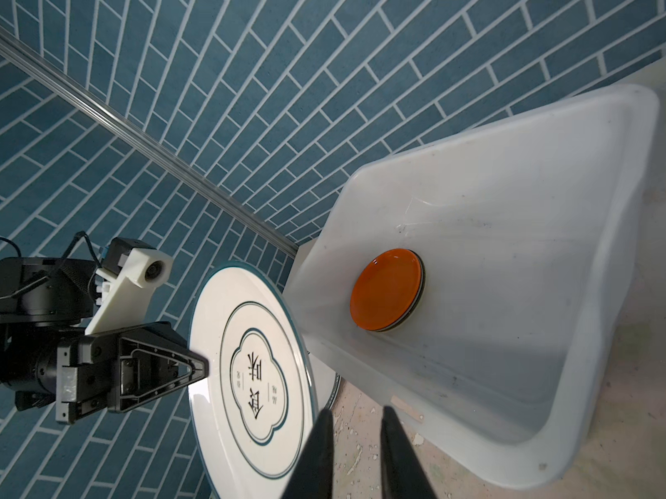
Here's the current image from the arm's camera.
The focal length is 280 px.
The spot at (x=259, y=101) appears at a camera distance of 60.7cm.
The spot at (x=284, y=180) appears at a camera distance of 77.0cm.
The spot at (x=145, y=438) appears at a camera distance of 61.2cm.
